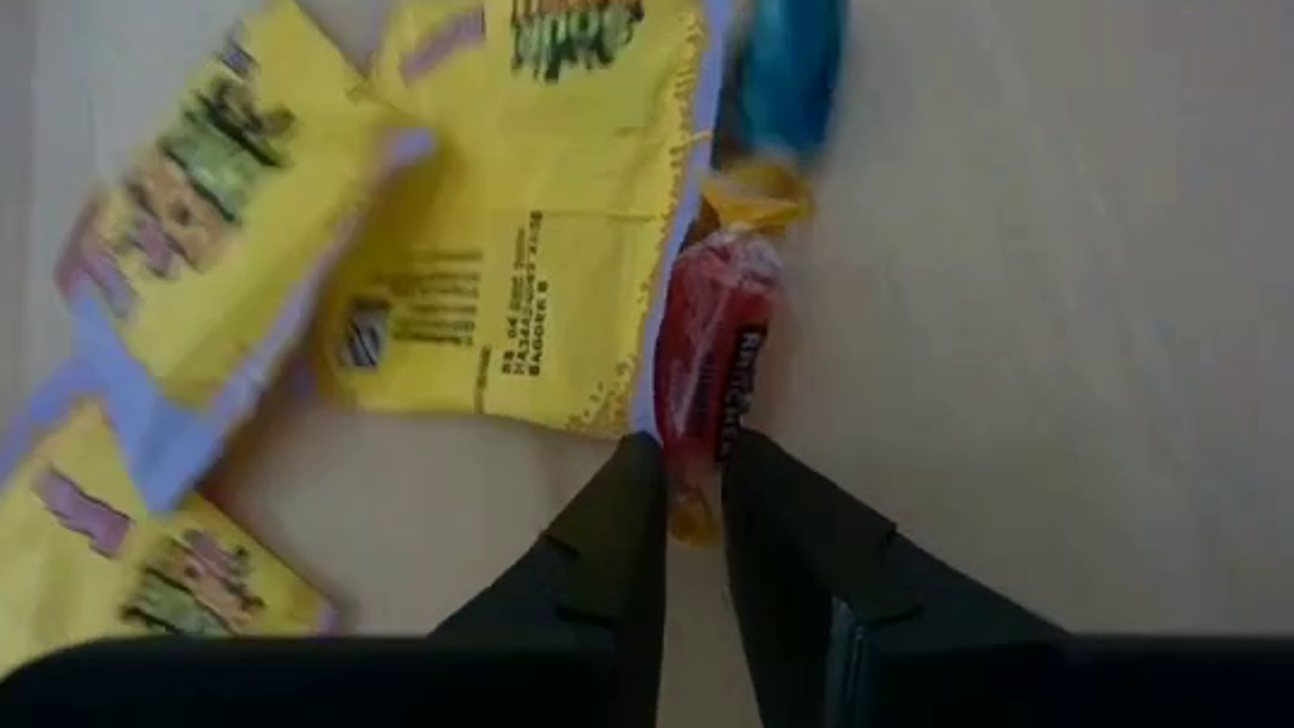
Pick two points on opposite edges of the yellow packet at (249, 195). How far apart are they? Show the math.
True size ≈ 7.4 cm
Opposite edges: (106, 393), (346, 64)
Size in pixels = √((346 - 106)² + (393 - 64)²) = 407 px
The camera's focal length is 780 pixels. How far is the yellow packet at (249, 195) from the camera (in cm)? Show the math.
Depth = focal length × true size / size in pixels = 780 × 7.4 / 407 = 14.2 cm
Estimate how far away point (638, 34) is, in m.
0.115
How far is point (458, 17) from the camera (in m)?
0.133
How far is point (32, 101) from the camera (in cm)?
18.5
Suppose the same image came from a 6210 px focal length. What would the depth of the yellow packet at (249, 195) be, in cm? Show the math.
Depth = focal length × true size / size in pixels = 6210 × 7.4 / 407 = 112.9 cm
